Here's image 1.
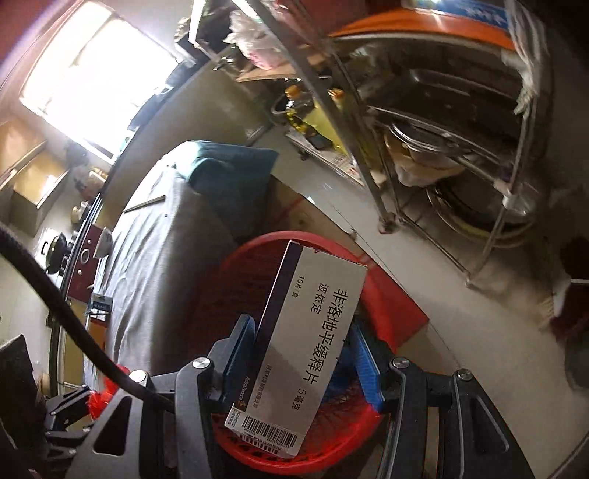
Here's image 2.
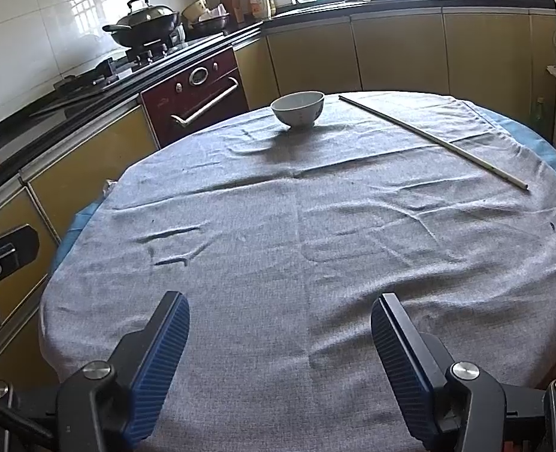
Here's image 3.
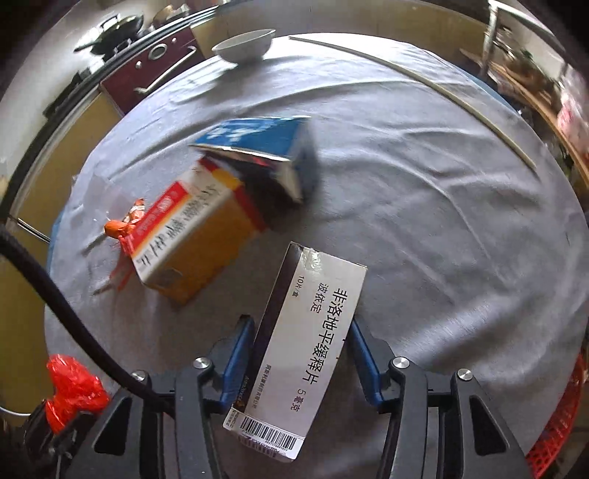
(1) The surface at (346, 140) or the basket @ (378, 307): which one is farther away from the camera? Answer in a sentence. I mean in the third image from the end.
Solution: Given the surface at (346, 140) and the basket @ (378, 307), the farther one from the lens is the surface at (346, 140).
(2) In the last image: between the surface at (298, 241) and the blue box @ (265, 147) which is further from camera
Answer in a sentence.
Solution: When the surface at (298, 241) and the blue box @ (265, 147) are compared by camera distance, the farther is the surface at (298, 241).
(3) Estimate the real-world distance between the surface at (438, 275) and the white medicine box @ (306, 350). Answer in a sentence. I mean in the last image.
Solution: Going straight from the surface at (438, 275) to the white medicine box @ (306, 350) covers 10.0 cm.
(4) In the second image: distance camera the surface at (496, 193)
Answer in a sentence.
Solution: The photo places the surface at (496, 193) at a depth of 44.1 cm.
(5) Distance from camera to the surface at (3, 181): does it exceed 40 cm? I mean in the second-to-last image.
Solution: yes
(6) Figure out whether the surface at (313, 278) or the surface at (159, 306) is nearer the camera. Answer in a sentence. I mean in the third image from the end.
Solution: Looking at the surface at (159, 306) and the surface at (313, 278), what sits nearer the lens is the surface at (313, 278).
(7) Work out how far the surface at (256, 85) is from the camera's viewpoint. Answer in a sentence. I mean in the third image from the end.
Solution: The z-distance from the camera to the surface at (256, 85) is 84.5 cm.
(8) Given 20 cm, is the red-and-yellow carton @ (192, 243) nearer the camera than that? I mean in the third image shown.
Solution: yes
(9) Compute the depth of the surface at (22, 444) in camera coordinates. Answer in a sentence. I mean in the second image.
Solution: Looking through the camera, the surface at (22, 444) is about 5.8 cm away.
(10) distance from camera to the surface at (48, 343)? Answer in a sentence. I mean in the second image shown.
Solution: Judging by eye, the surface at (48, 343) is 39.7 cm from the camera.
